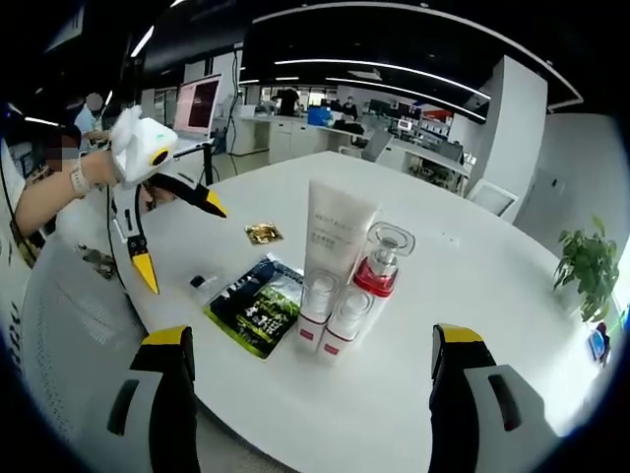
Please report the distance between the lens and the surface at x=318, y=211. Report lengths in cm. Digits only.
17.3

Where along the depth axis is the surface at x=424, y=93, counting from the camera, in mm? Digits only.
3735

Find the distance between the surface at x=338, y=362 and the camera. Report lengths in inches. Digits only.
8.7

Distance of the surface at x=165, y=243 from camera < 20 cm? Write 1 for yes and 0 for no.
0

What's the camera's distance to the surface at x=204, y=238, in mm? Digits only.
381

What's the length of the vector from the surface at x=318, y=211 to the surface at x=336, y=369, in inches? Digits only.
7.2

